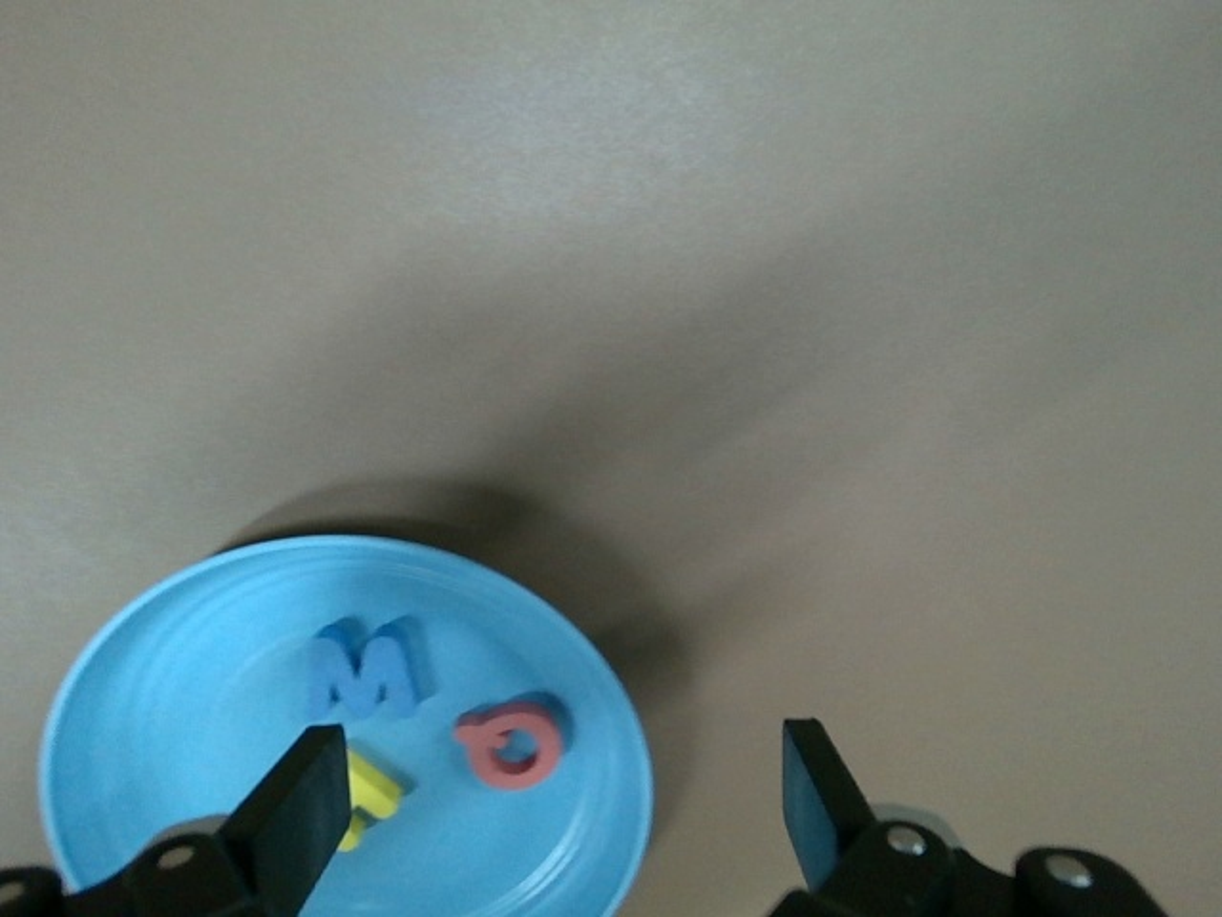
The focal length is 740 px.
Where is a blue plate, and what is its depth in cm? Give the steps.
Location: (184, 698)
Edges: (48, 726), (638, 726)
Apparent size = 638 − 48 = 590 px
Physical size ≈ 18.5 cm
Distance = focal length × physical size ÷ apparent size = 740 × 18.5 ÷ 590 = 23.2 cm
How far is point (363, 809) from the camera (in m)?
0.269
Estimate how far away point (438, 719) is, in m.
0.263
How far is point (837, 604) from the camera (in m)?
0.264
